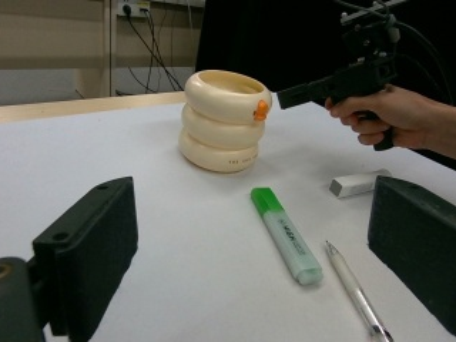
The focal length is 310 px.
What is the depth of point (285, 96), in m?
0.41
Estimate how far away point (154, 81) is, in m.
2.15
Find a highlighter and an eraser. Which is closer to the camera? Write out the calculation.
Highlighter: at (299, 260), depth ≈ 26.2 cm
Eraser: at (354, 184), depth ≈ 37.9 cm
Compare the depths: 26.2 < 37.9
Answer: highlighter
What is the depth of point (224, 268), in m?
0.26
